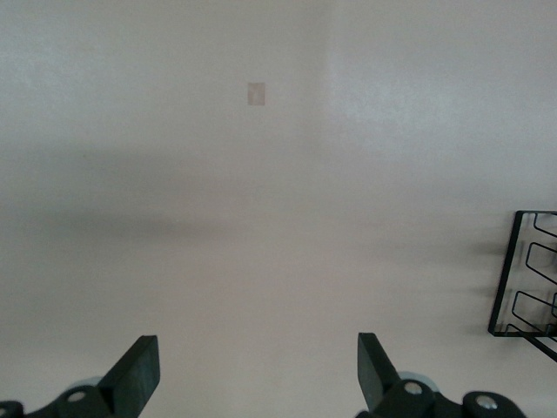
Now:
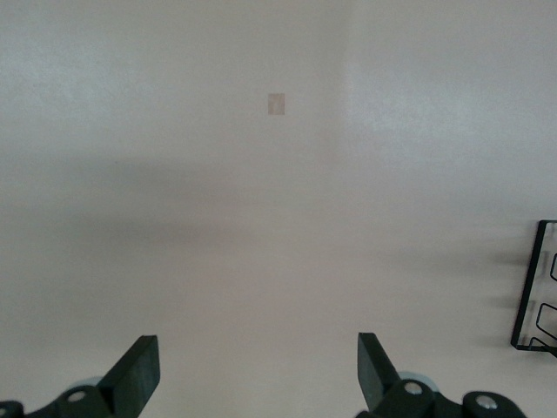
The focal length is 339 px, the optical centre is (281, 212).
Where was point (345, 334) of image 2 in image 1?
[329, 328]
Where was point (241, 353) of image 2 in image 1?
[223, 351]
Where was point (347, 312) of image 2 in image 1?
[331, 306]
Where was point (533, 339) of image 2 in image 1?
[508, 325]
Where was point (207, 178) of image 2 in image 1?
[184, 172]
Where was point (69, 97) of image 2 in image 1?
[27, 84]
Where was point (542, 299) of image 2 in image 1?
[518, 287]
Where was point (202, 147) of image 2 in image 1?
[178, 139]
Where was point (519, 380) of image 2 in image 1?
[494, 364]
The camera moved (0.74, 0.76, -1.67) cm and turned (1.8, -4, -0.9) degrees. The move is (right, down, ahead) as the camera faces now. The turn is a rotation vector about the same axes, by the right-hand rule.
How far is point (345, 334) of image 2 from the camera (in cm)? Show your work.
Same point in image 1: (329, 328)
Lens distortion: small
Without the rotation = (329, 328) rotated by (-1.8, 4, 0.9) degrees = (352, 343)
Parallax in y = 343 − 334 = 9 px, too small to triangulate
Depth ≈ 57.4 cm
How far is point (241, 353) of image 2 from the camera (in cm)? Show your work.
Same point in image 1: (223, 351)
Lens distortion: small
Without the rotation = (223, 351) rotated by (-1.8, 4, 0.9) degrees = (244, 361)
Parallax in y = 361 − 353 = 8 px, too small to triangulate
Depth ≈ 57.9 cm
